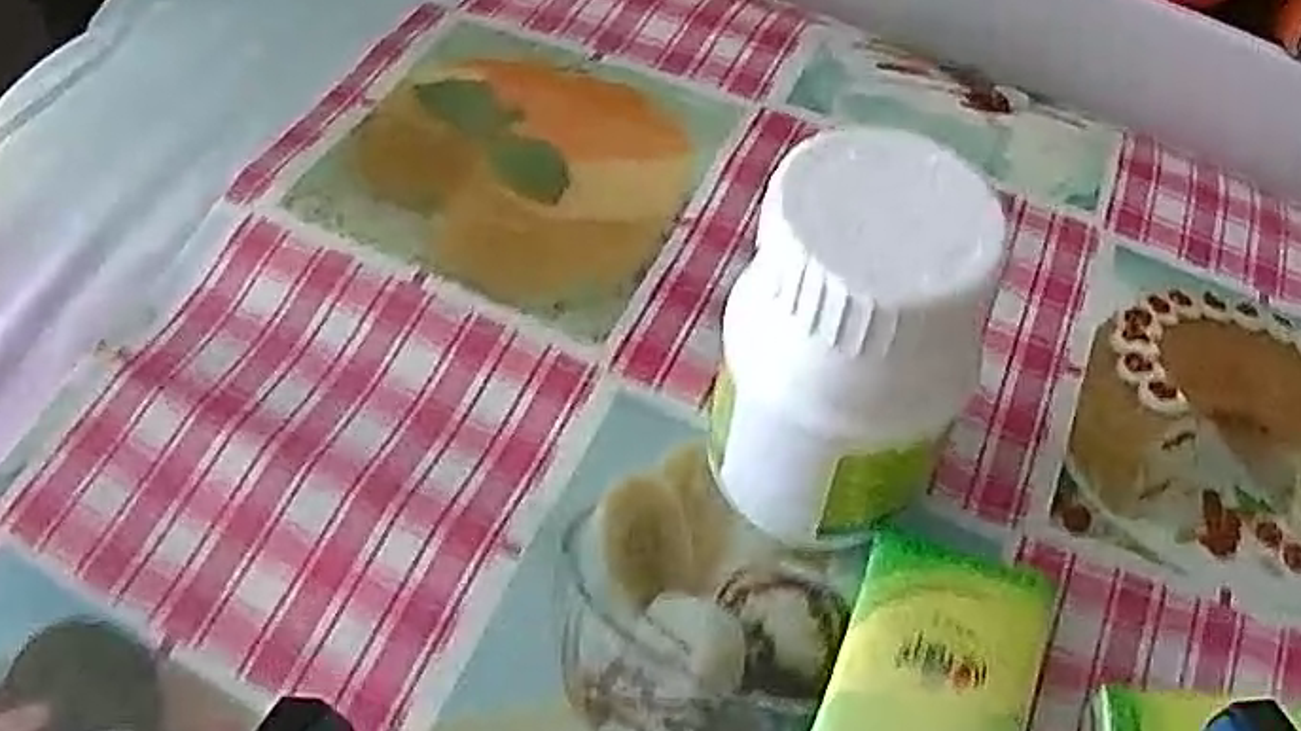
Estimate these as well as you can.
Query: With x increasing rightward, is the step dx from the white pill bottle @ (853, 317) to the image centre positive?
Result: no
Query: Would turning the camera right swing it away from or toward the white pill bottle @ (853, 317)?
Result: toward
